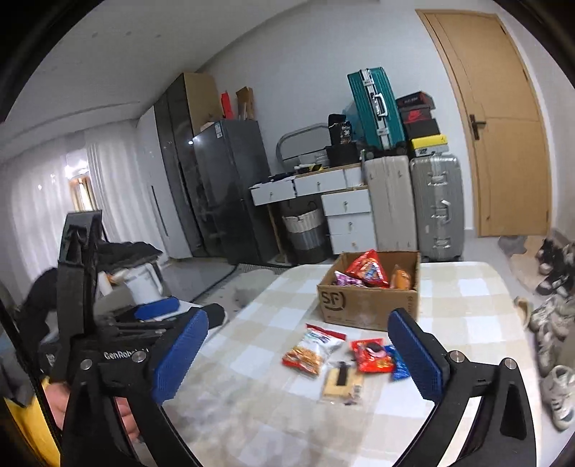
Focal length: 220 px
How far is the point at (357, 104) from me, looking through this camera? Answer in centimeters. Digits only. 133.5
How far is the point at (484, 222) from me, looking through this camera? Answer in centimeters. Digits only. 161.0
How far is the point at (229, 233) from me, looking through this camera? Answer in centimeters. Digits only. 245.1
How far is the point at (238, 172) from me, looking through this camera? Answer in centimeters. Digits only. 208.8
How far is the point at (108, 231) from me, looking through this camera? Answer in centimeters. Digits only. 244.9
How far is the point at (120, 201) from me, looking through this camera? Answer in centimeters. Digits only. 259.4
